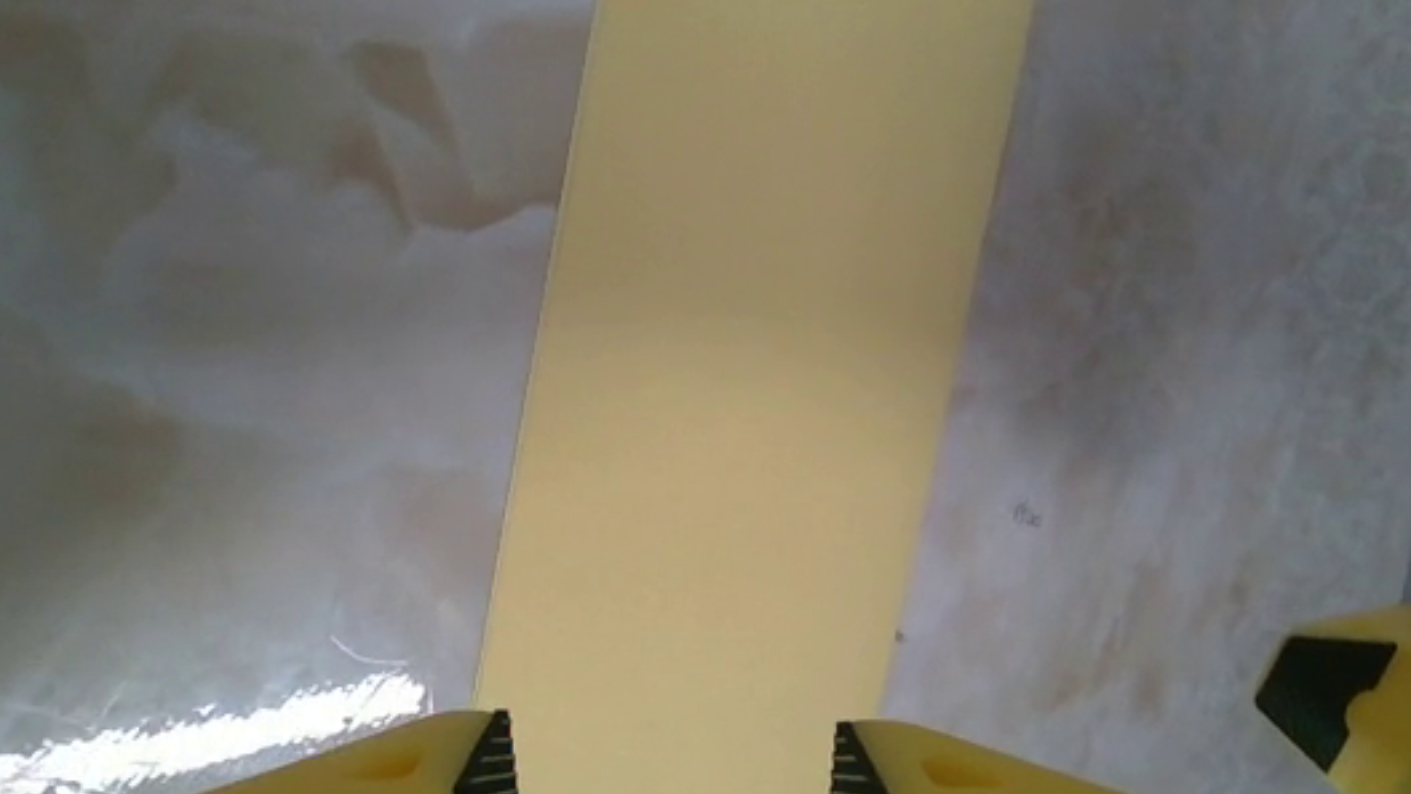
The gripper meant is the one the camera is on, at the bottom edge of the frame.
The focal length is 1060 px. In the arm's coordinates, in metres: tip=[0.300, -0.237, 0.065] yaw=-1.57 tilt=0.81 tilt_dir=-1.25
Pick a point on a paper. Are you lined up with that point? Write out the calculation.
Paper: pixel (811, 14)
Spot straight below the gripper: (382, 597)
Gap right in the picture ≈ 0.076 m
Gap up in the picture ≈ 0.074 m
Picture right, in the arm's axes = (cos(yaw), sin(yaw)) = (cos(-1.57), sin(-1.57)) = (0.001, -1.000)
Picture up, in the arm's axes = (-sin(yaw), cos(yaw)) = (1.000, 0.001)
Move = gap right × picture right + gap up × picture up = 0.076 × (0.001, -1.000) + 0.074 × (1.000, 0.001) = (0.074, -0.076) m
New position = tip + move = (0.300, -0.237) + (0.074, -0.076) = (0.374, -0.313) m
Distance to move = √(0.074² + (-0.076)²) = 0.106 m
Lined up (within 0.02 m)? 0.106 ≥ 0.02, so no
